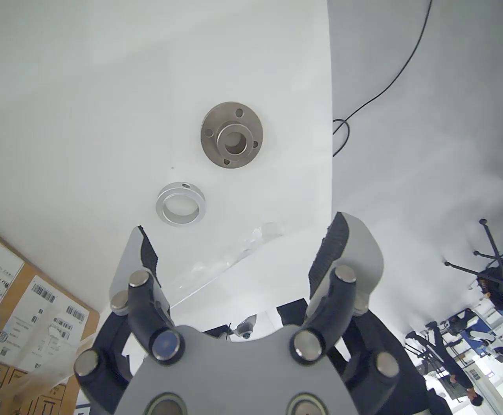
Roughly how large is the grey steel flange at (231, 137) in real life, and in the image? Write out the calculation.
Real size ≈ 5.6 cm
Edge pixels: (231, 102), (231, 168)
Apparent size = 168 − 102 = 66 px
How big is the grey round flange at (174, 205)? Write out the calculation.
Real size ≈ 5.1 cm
Edge pixels: (156, 208), (205, 200)
Apparent size = √((205 − 156)² + (208 − 200)²) = 50 px
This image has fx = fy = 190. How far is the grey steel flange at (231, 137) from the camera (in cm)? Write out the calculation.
Distance from the camera = focal length × real size / apparent size = 190 × 5.6 / 66 = 16.1 cm
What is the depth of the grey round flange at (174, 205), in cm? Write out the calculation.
Distance from the camera = focal length × real size / apparent size = 190 × 5.1 / 50 = 19.4 cm
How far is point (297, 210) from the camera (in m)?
0.238
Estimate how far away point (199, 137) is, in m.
0.166
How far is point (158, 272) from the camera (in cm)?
26.0
